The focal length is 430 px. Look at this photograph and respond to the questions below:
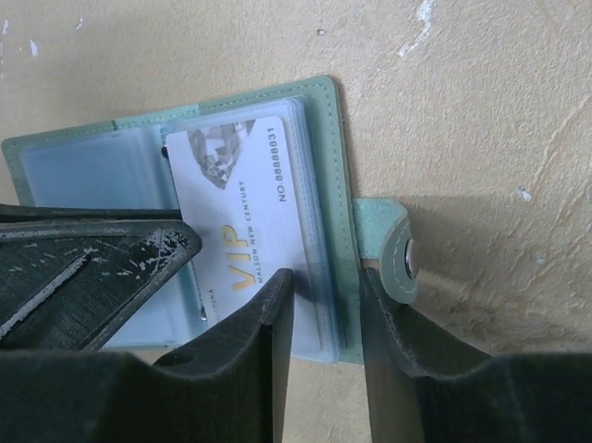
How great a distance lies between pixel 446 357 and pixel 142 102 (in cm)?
16.1

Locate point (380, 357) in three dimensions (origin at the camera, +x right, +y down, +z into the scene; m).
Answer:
(0.018, 0.028, 0.088)

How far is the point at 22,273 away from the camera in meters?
0.139

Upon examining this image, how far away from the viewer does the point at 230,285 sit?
16.9 centimetres

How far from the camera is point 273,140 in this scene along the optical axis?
0.143m

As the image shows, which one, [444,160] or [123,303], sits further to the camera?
[123,303]

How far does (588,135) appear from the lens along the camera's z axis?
105 millimetres

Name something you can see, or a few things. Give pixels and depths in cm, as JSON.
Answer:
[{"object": "snap strap", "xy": [401, 258], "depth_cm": 13.5}]

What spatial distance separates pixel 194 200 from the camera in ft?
0.546

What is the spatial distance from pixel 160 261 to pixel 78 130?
0.097m

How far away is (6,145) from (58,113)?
4.5cm

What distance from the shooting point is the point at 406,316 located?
0.097 meters

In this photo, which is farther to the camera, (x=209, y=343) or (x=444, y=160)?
(x=444, y=160)

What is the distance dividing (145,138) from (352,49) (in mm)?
93

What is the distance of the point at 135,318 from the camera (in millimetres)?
205

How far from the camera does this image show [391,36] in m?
0.125

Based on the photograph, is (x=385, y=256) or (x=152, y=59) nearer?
(x=385, y=256)

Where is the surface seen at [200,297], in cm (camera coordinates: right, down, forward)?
(-4.0, 3.2, 18.5)
